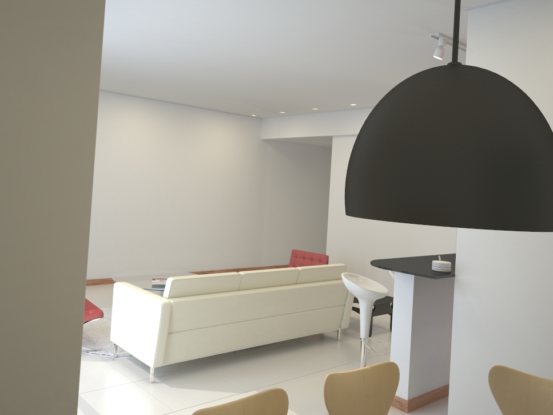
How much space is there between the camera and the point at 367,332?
467 centimetres

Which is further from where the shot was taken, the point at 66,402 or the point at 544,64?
the point at 544,64

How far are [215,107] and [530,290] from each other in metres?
7.03

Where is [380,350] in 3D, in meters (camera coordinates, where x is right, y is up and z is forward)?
(1.18, -1.61, 5.89)

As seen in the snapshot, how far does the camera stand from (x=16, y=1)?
2.06 metres

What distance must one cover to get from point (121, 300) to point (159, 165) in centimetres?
440

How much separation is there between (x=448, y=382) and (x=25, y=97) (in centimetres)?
420

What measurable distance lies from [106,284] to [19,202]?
668 cm

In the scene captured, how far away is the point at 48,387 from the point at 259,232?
8.38 meters

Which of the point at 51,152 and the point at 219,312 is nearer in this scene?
the point at 51,152

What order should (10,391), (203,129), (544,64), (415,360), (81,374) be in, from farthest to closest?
(203,129), (81,374), (415,360), (544,64), (10,391)

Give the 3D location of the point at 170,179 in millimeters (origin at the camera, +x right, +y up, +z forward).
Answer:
(-1920, 511, 9154)

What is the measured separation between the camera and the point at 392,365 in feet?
8.90

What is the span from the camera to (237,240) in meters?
10.3

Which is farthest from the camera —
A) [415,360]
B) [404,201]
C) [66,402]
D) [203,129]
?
[203,129]

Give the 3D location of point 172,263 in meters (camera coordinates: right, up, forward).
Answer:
(-1.90, -1.02, 9.32)

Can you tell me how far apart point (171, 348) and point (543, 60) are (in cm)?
371

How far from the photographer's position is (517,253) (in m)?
3.46

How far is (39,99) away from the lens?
7.06ft

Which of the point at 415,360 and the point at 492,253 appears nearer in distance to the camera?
the point at 492,253

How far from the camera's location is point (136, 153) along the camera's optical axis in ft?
28.5

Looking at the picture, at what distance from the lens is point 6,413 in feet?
7.15

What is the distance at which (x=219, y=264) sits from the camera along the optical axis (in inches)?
395
